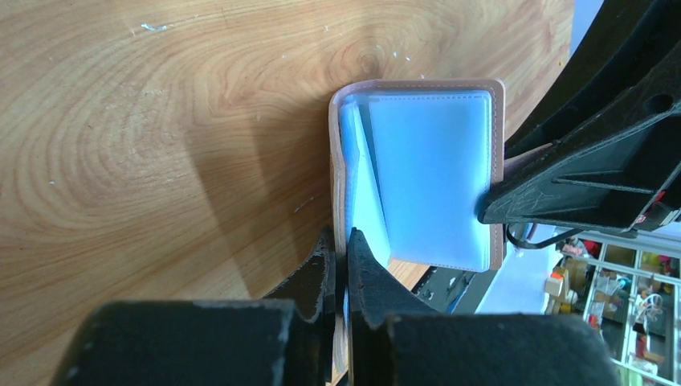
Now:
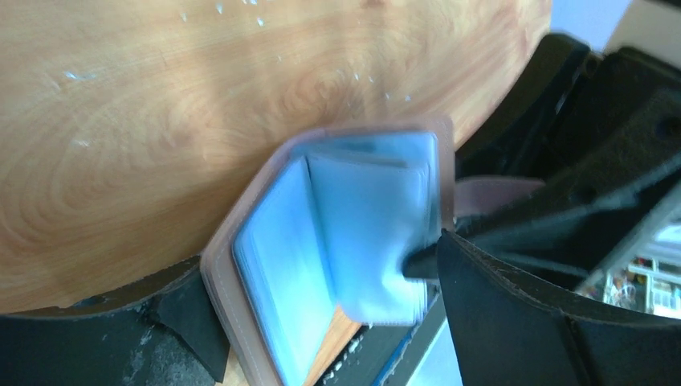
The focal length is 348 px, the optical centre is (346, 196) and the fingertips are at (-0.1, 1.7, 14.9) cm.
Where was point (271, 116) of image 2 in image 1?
[318, 85]
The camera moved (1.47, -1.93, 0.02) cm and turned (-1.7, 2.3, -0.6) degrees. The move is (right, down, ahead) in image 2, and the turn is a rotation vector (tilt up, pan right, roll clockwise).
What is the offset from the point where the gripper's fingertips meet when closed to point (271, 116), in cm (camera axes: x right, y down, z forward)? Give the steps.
In image 1: (318, 85)
Lens distortion: small
Without the rotation = (318, 85) rotated by (1.7, -2.3, 0.6) degrees = (305, 73)
Parallax in y = 73 - 116 = -43 px
Pixels from centre = 73 - 196 = -123 px
Depth = (focal length × move down - pixels from centre × move ahead) / parallax = (348 × (-1.93) - (-123) × 0.02) / (-43) = (-671.64 - (-2.46)) / (-43) = -669.18 / (-43) = 15.6 cm
Right of the camera = (x - centre x) × depth / focal length = (271 - 346) × 15.6 / 348 = -3.4 cm
Down from the camera = (y - centre y) × depth / focal length = (116 - 196) × 15.6 / 348 = -3.6 cm
From the fingertips = (right, down, depth) - fingertips = (-3.4, -3.6, 15.6) - (-0.1, 1.7, 14.9) = (-3.3, -5.3, 0.7) cm
Is that point where the fingertips would close? no
